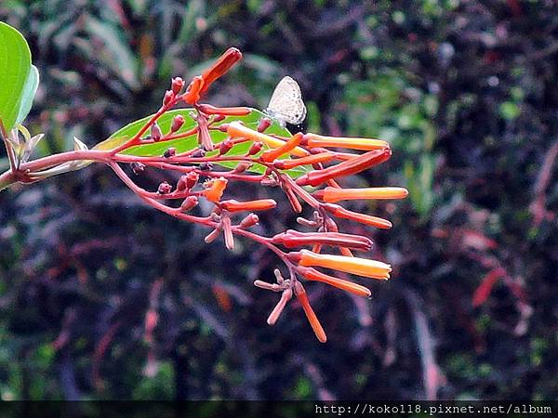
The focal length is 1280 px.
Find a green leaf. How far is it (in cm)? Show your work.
Pixel: (192, 140)
Edges: (97, 144), (290, 135)
Span in pixels = sqrt((290 - 97)^2 + (144 - 135)^2) = 193 px
Actual span ≈ 5.2 cm
Depth = focal length * actual span / span in pixels = 1280 * 5.2 / 193 = 34.5 cm
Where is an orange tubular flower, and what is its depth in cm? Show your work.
Pixel: (322, 240)
Edges: (272, 238), (371, 242)
Span in pixels = sqrt((371 - 272)^2 + (242 - 238)^2) = 99 px
Actual span ≈ 2.4 cm
Depth = focal length * actual span / span in pixels = 1280 * 2.4 / 99 = 31.0 cm
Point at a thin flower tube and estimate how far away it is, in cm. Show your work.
Pixel: (344, 264)
Edges: (289, 254), (390, 271)
Span in pixels = sqrt((390 - 289)^2 + (271 - 254)^2) = 102 px
Actual span ≈ 2.5 cm
Depth = focal length * actual span / span in pixels = 1280 * 2.5 / 102 = 31.4 cm
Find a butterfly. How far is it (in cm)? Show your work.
Pixel: (286, 103)
Edges: (284, 126), (286, 76)
Span in pixels = sqrt((286 - 284)^2 + (126 - 76)^2) = 50 px
Actual span ≈ 1.3 cm
Depth = focal length * actual span / span in pixels = 1280 * 1.3 / 50 = 33.3 cm
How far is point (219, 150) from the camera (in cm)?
33.5
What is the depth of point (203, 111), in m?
0.32
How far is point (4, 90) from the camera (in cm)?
33.8
